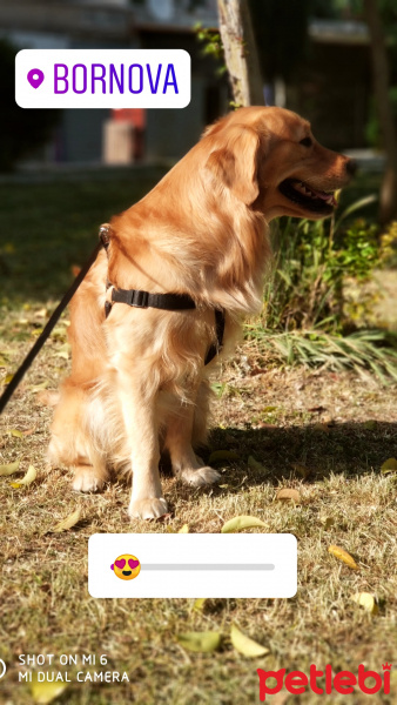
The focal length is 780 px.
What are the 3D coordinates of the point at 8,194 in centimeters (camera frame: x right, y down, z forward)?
(-362, -301, 1481)

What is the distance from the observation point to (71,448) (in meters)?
3.53

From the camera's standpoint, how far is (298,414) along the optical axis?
14.8ft

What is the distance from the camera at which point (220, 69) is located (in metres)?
5.14

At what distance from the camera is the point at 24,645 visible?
2.40 m

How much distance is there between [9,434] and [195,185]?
1773 millimetres

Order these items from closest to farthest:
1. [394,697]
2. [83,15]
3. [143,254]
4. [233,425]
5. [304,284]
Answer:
1. [394,697]
2. [143,254]
3. [233,425]
4. [304,284]
5. [83,15]

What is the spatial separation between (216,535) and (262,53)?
14817mm

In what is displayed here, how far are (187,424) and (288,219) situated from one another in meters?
2.00

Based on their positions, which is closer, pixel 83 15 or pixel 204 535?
pixel 204 535

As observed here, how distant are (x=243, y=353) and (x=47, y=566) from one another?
2346 mm

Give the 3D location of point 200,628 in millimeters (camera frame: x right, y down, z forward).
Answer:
(6, 890, 2510)

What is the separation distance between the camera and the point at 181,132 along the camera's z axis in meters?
25.1

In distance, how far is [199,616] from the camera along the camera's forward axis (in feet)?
8.39

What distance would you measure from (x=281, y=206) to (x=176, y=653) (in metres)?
1.82

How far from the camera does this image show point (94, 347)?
337 cm

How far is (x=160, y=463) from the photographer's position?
150 inches

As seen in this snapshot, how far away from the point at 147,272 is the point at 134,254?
0.33 ft

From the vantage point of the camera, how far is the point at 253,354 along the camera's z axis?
4918 millimetres

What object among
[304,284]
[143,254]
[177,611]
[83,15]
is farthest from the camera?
[83,15]

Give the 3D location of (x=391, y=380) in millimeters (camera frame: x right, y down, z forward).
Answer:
(1234, 176, 4957)

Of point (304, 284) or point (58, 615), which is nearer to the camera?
point (58, 615)

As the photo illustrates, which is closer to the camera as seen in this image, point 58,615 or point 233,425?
point 58,615
